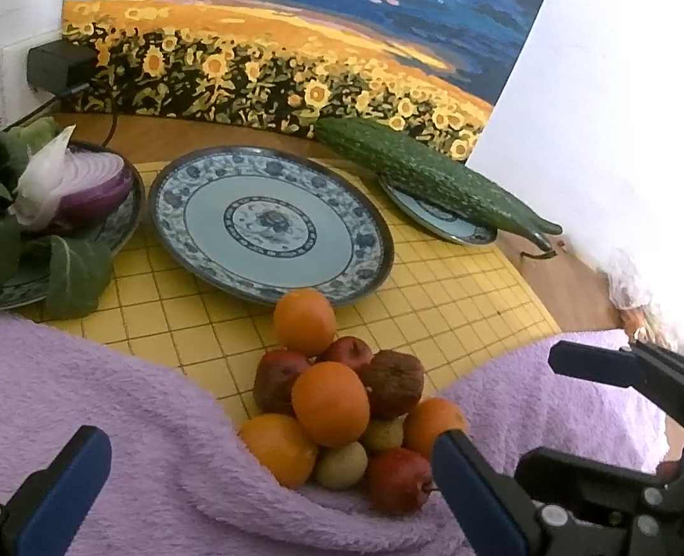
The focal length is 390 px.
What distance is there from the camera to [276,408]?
16.5 centimetres

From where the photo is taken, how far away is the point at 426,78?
0.40 metres

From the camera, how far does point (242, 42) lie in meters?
0.33

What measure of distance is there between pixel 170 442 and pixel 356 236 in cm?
20.9

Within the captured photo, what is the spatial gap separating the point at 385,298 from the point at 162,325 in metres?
0.15

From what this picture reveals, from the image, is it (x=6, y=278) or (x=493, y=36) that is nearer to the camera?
(x=6, y=278)

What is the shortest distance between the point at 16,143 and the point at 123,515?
0.18 metres

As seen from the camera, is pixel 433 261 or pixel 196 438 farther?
pixel 433 261

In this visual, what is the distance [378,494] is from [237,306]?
0.435ft

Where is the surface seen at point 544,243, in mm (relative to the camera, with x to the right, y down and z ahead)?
(232, -44, 398)

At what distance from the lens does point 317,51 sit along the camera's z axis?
0.35 metres

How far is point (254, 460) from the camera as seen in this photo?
134mm

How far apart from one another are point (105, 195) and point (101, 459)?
151 millimetres

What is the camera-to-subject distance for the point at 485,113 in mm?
443

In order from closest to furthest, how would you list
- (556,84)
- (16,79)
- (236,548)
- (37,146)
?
(236,548) → (37,146) → (16,79) → (556,84)

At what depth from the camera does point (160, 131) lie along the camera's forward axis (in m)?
0.34

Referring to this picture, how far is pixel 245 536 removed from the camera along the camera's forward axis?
12.7 cm

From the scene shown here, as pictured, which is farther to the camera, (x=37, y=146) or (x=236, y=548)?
(x=37, y=146)

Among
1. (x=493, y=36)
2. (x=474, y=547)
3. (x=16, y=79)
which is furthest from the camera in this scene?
(x=493, y=36)

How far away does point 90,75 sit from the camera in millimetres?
271

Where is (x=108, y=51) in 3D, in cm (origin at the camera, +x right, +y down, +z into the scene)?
(-21.9, -24.0, 29.0)

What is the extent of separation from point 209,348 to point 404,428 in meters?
0.11

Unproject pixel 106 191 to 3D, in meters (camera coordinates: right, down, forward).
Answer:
(-0.125, -0.051, 0.178)
